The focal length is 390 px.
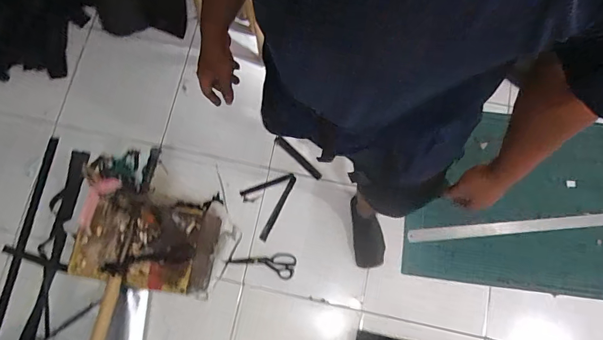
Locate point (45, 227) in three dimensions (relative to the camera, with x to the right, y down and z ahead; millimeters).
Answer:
(-869, 194, 1326)

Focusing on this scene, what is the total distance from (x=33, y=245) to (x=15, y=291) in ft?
0.513

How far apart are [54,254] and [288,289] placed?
78.0cm

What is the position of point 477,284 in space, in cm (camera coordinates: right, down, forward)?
(57.6, 37.4, 127.6)

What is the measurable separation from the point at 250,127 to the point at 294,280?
0.555 meters

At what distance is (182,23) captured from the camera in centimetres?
150.2

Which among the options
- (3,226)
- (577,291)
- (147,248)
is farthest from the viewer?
(3,226)

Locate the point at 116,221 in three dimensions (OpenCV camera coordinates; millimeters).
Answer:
(-531, 149, 1121)

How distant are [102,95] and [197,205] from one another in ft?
1.953

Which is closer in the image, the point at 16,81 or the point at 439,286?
the point at 439,286

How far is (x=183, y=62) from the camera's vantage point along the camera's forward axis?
1.494m

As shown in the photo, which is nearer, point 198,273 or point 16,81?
point 198,273

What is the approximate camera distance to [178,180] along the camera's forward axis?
4.357 ft

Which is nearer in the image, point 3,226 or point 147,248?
point 147,248

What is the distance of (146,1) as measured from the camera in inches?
57.48

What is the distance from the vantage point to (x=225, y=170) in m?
1.373

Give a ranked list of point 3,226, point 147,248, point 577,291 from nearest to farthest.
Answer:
point 147,248, point 577,291, point 3,226

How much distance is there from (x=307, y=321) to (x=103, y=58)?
122.5 cm

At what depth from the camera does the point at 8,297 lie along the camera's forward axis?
127.9cm

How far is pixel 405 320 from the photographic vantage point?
1.281m

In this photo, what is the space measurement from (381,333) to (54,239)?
44.59 inches

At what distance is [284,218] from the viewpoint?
1.330m

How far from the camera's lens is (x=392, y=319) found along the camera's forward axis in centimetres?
127.6
